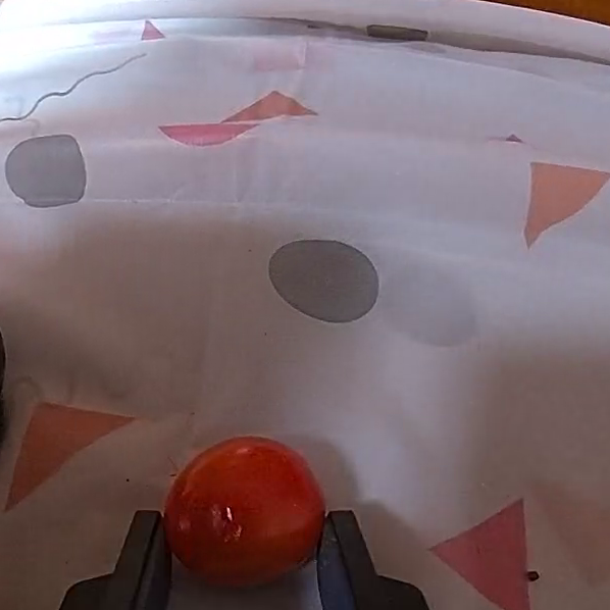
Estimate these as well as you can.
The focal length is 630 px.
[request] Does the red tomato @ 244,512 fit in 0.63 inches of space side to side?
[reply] No
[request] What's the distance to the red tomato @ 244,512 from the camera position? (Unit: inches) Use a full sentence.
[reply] The camera sees the red tomato @ 244,512 at a depth of 4.3 inches.
